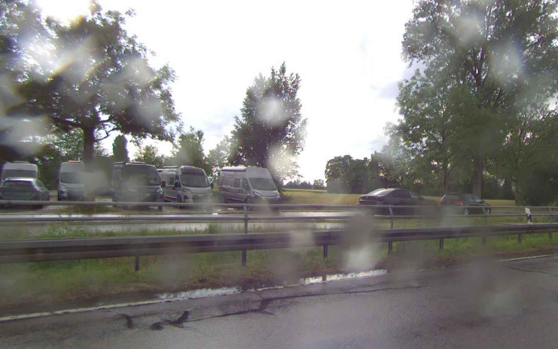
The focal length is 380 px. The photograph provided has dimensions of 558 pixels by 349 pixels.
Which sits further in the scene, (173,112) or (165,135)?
(165,135)

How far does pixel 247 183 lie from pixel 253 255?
15.3 m

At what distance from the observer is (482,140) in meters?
32.9

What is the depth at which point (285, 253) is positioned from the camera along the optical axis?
29.2 feet

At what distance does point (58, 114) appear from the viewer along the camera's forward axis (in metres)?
18.6

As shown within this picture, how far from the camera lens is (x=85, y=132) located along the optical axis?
60.4 feet

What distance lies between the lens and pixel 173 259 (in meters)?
7.95

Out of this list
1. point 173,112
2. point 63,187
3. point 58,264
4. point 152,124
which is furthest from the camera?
point 63,187

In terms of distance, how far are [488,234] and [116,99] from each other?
16.1 meters

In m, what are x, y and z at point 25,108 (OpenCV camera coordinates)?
(-10.60, -2.63, 16.67)

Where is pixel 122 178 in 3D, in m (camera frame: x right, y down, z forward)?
(-8.49, 0.25, 21.06)

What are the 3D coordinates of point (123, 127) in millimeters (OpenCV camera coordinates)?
(-8348, -2376, 21011)

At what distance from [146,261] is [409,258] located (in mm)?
5696

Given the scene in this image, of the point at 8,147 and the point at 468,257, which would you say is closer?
the point at 468,257

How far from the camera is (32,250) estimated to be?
5.65m

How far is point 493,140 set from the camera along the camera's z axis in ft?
104

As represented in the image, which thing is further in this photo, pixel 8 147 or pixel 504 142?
pixel 8 147

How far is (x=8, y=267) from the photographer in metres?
6.46

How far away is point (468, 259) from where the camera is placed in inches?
383

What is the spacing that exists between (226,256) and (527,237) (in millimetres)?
10787

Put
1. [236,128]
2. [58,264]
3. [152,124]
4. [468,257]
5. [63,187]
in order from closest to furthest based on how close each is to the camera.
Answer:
[58,264]
[468,257]
[152,124]
[63,187]
[236,128]

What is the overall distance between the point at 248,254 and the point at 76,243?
3644 millimetres

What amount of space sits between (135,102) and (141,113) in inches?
114
